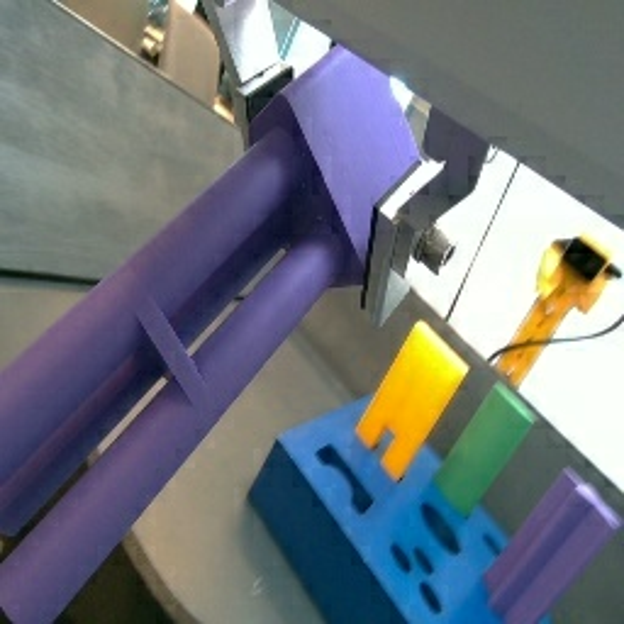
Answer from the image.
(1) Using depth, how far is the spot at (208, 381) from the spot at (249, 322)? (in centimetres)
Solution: 2.5
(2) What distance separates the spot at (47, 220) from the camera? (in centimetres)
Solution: 33.7
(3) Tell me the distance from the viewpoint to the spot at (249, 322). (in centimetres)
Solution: 15.9
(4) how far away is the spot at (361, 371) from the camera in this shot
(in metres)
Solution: 0.560
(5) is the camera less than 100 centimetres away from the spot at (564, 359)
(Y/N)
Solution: N.
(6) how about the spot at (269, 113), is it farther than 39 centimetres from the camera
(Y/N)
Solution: N.
